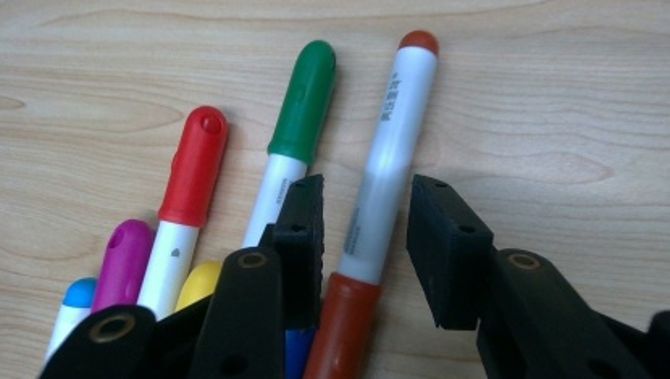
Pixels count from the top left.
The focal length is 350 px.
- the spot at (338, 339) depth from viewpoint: 11cm
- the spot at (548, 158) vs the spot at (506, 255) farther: the spot at (548, 158)
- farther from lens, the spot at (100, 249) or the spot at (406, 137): the spot at (100, 249)
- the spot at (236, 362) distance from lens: 5cm
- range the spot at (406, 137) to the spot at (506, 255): 6cm
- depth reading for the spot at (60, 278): 15cm
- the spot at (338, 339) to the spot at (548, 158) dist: 9cm
